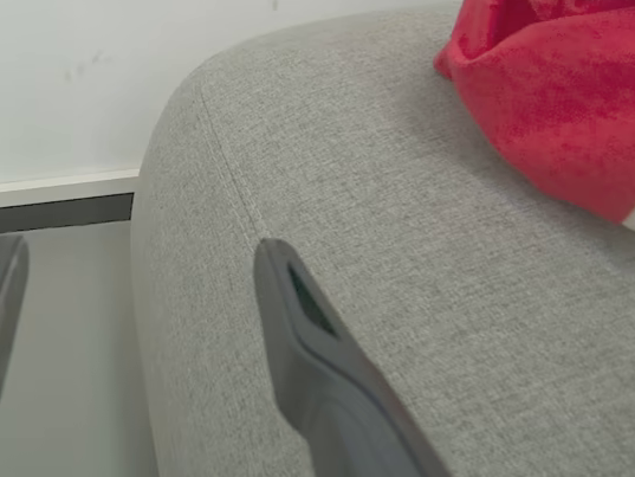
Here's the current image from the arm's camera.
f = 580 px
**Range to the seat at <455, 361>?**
~0.178 metres

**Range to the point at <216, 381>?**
~0.208 metres

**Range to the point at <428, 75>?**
~0.270 metres

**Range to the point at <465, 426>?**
~0.166 metres

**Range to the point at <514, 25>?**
~0.207 metres

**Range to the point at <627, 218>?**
~0.191 metres

